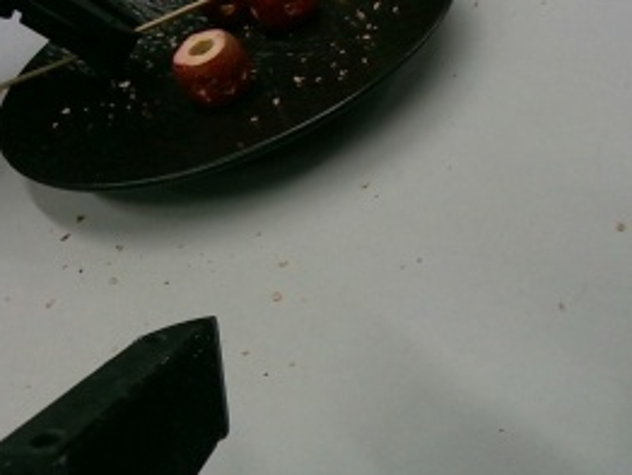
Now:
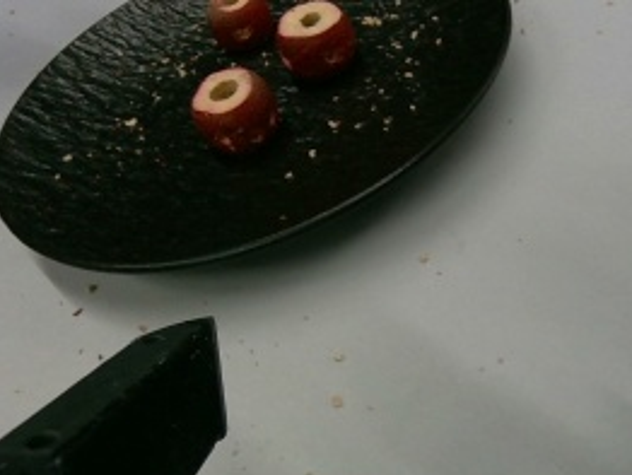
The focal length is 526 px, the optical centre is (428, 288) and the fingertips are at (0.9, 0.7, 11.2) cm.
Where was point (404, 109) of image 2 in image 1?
[358, 64]
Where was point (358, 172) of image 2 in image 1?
[311, 110]
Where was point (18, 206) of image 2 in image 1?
[17, 146]
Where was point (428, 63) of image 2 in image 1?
[384, 29]
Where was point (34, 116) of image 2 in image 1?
[39, 78]
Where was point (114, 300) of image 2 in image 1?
[95, 222]
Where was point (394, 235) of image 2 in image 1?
[343, 168]
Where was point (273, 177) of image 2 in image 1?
[241, 121]
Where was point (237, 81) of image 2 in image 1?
[214, 40]
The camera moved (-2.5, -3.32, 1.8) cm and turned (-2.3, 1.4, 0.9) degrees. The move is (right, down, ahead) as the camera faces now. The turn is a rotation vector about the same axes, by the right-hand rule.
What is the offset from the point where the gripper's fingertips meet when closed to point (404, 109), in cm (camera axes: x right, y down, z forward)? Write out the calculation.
Same point in image 1: (358, 64)
Lens distortion: small
Corrected for the turn = (358, 64) rotated by (2.3, -1.4, -0.9) degrees = (340, 39)
Disparity in y = 39 - 109 = -70 px
Pixels from centre = 39 - 288 = -249 px
Depth = (focal length · move down - pixels from centre · move ahead) / disparity = (526 · (-3.32) - (-249) · 1.8) / (-70) = (-1746.32 - (-448.2)) / (-70) = -1298.12 / (-70) = 18.5 cm
Right of the camera = (x - centre x) · depth / focal length = (404 - 428) · 18.5 / 526 = -0.8 cm
Down from the camera = (y - centre y) · depth / focal length = (109 - 288) · 18.5 / 526 = -6.3 cm
From the fingertips = (right, down, depth) - fingertips = (-0.8, -6.3, 18.5) - (0.9, 0.7, 11.2) = (-1.7, -7.0, 7.3) cm
Is that point where the fingertips would close? no
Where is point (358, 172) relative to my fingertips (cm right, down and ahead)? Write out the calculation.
Same point in image 1: (311, 110)
Lens distortion: small
Corrected for the turn = (311, 110) rotated by (2.3, -1.4, -0.9) degrees = (293, 87)
Disparity in y = 87 - 172 = -85 px
Pixels from centre = 87 - 288 = -201 px
Depth = (focal length · move down - pixels from centre · move ahead) / disparity = (526 · (-3.32) - (-201) · 1.8) / (-85) = (-1746.32 - (-361.8)) / (-85) = -1384.52 / (-85) = 16.3 cm
Right of the camera = (x - centre x) · depth / focal length = (358 - 428) · 16.3 / 526 = -2.2 cm
Down from the camera = (y - centre y) · depth / focal length = (172 - 288) · 16.3 / 526 = -3.6 cm
From the fingertips = (right, down, depth) - fingertips = (-2.2, -3.6, 16.3) - (0.9, 0.7, 11.2) = (-3.1, -4.3, 5.1) cm
Is that point where the fingertips would close? no
